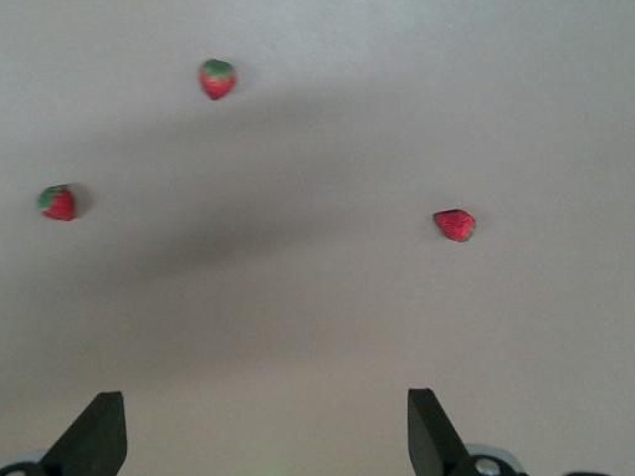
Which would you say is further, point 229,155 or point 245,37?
point 229,155

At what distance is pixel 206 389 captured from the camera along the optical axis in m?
0.564

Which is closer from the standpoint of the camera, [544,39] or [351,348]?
[544,39]

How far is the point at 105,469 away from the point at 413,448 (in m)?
0.088

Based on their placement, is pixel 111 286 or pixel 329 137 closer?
pixel 329 137

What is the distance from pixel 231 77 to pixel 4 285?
33.3cm

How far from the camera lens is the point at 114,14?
40.9cm

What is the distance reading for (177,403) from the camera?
57.0 cm

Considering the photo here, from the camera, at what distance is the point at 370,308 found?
53.3 centimetres

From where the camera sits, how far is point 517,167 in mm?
482

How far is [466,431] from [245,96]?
1.569 ft

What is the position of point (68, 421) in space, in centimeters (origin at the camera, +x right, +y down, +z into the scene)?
(-30.0, 22.2, 57.1)

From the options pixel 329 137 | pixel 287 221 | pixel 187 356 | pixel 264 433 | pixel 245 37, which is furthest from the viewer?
pixel 264 433

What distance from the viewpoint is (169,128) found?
0.448 m

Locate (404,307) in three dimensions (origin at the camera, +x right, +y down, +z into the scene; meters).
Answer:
(0.095, 0.076, 0.535)

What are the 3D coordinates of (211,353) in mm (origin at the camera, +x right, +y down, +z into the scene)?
(-120, 131, 546)

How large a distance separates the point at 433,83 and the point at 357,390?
0.353 metres

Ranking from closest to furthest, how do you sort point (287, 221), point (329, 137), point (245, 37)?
point (245, 37)
point (329, 137)
point (287, 221)

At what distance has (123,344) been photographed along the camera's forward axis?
53.6 centimetres

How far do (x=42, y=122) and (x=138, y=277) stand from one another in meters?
0.179

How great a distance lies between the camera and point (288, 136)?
1.501 ft

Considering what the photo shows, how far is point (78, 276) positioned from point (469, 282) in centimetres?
41.8

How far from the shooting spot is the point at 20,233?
1.573ft
